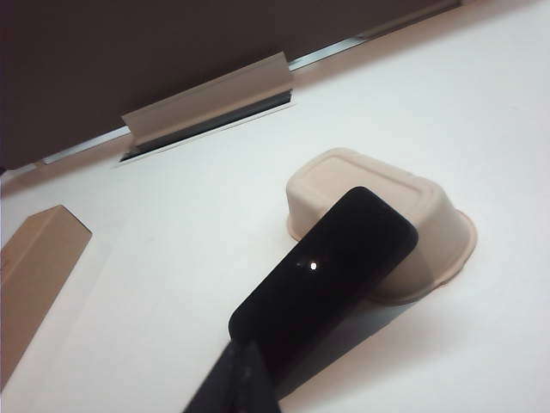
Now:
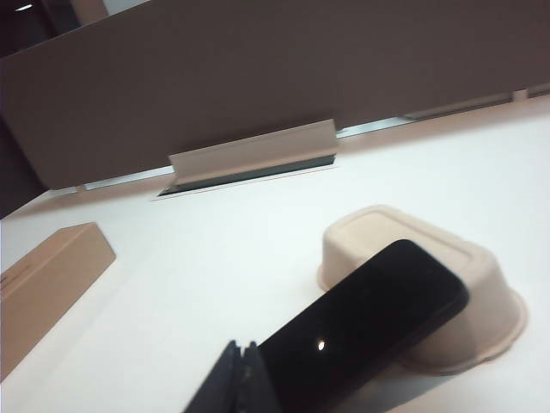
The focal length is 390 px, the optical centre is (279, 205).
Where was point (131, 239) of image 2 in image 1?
[103, 212]
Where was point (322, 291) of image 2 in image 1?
[294, 241]
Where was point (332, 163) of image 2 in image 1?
[289, 100]
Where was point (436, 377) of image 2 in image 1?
[399, 306]
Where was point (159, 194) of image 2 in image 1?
[120, 160]
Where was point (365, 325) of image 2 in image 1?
[330, 276]
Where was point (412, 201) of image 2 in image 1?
[369, 134]
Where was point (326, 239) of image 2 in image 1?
[289, 192]
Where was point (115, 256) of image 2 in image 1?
[91, 233]
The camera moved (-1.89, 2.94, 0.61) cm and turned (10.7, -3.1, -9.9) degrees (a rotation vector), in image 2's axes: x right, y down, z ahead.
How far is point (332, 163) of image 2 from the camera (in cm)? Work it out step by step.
In image 1: (289, 100)
Lens distortion: small
With the camera's turn undone = (289, 100) rotated by (-10.7, 3.1, 9.9) degrees = (321, 180)
Shift in y = 180 − 163 = 17 px
Pixels from centre = 180 − 205 = -25 px
Depth = (focal length × move down − pixels from centre × move ahead) ÷ shift = (390 × 2.94 − (-25) × 0.61) ÷ 17 = (1146.6 − (-15.25)) ÷ 17 = 1161.85 ÷ 17 = 68.3 cm
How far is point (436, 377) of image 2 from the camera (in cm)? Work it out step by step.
In image 1: (399, 306)
Lens distortion: small
With the camera's turn undone = (399, 306) rotated by (-10.7, 3.1, 9.9) degrees = (405, 415)
Shift in y = 415 − 377 = 38 px
Pixels from centre = 415 − 205 = 210 px
Depth = (focal length × move down − pixels from centre × move ahead) ÷ shift = (390 × 2.94 − 210 × 0.61) ÷ 38 = (1146.6 − 128.1) ÷ 38 = 1018.5 ÷ 38 = 26.8 cm
